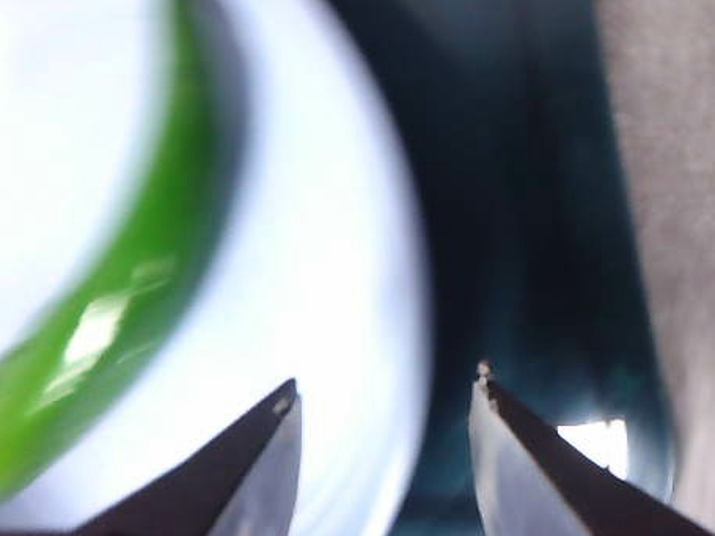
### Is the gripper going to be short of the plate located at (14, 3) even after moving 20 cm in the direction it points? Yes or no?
no

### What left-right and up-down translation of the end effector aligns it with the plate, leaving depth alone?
10 cm to the left and 7 cm up

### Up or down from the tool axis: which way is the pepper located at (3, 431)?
down

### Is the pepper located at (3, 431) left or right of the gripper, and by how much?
10 cm to the left

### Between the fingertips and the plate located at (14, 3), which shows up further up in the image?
the plate located at (14, 3)

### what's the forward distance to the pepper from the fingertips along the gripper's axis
approximately 4 cm

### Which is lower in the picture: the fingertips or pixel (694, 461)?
pixel (694, 461)

